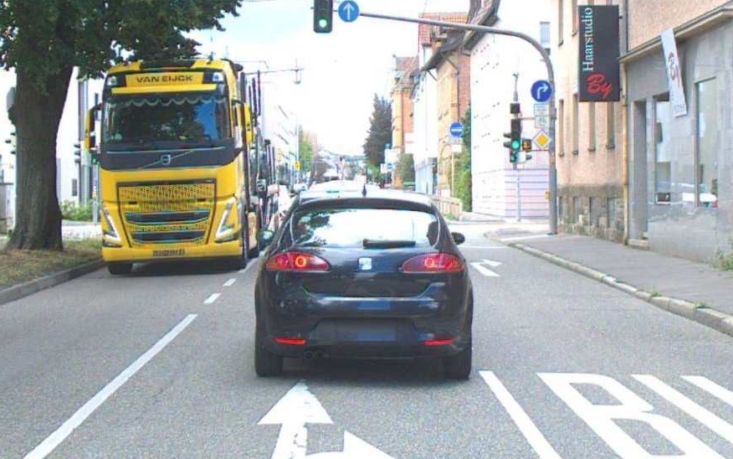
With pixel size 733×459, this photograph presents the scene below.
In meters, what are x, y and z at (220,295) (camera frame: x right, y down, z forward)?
(-2.06, 0.88, 19.10)

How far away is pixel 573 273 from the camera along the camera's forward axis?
2369cm

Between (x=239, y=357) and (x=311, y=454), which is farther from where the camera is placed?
(x=239, y=357)

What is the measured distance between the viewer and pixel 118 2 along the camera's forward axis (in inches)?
998

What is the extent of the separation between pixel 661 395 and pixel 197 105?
598 inches

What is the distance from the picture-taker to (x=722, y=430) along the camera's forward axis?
8.61 meters

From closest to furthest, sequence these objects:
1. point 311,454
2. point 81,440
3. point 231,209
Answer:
1. point 311,454
2. point 81,440
3. point 231,209

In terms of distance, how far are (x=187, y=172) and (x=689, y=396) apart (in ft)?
49.1

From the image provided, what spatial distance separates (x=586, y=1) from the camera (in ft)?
111

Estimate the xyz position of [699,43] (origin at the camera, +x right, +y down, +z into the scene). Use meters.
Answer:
(5.78, -3.06, 23.23)

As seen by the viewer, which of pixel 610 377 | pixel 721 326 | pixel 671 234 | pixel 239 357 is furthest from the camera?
pixel 671 234

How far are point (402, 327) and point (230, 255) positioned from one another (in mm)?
14260

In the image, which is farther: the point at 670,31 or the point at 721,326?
the point at 670,31

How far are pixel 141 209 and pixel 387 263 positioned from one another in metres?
14.5

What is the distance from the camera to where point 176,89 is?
2398 cm

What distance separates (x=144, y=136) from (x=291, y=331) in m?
15.8

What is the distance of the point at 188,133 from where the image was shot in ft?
85.0

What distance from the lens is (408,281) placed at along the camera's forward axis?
10003mm

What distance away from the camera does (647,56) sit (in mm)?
27136

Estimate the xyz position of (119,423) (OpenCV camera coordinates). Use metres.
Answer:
(-1.61, 1.20, 8.88)

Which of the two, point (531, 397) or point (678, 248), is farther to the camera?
point (678, 248)

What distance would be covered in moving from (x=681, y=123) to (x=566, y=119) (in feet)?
42.8

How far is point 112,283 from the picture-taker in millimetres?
22782
